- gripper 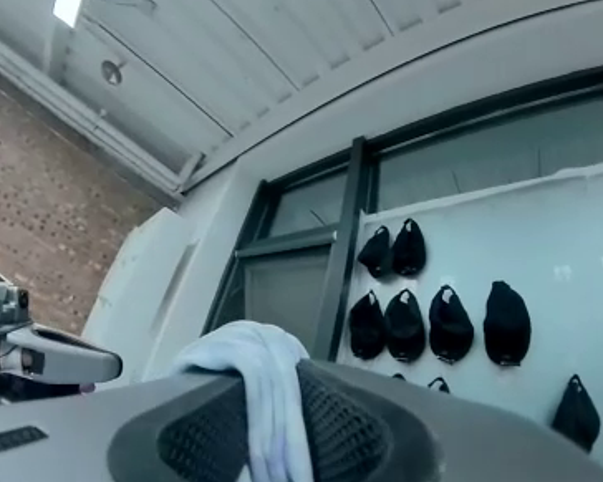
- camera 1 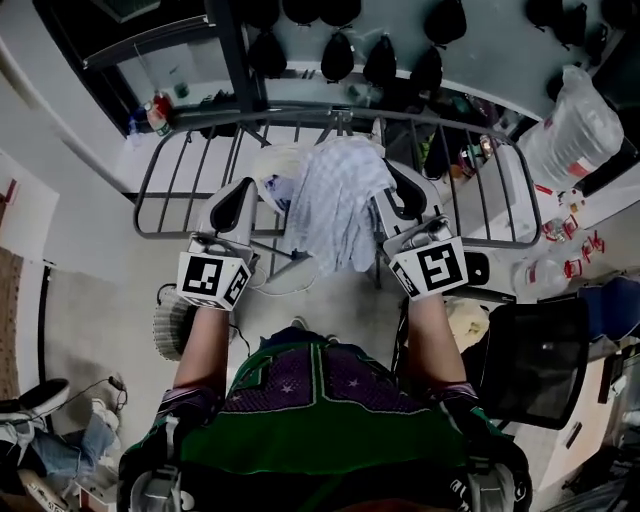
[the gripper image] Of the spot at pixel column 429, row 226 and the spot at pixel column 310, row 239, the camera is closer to the spot at pixel column 429, row 226.
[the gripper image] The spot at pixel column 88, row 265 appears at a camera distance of 1.85 metres.
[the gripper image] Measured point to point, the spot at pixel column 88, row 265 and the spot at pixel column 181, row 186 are 1.19 metres apart.
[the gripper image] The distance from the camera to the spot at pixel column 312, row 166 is 1.84 metres.
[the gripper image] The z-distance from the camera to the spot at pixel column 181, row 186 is 2.34 metres.
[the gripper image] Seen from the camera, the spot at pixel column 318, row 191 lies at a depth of 1.86 metres.
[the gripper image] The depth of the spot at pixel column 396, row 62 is 1.15 metres.
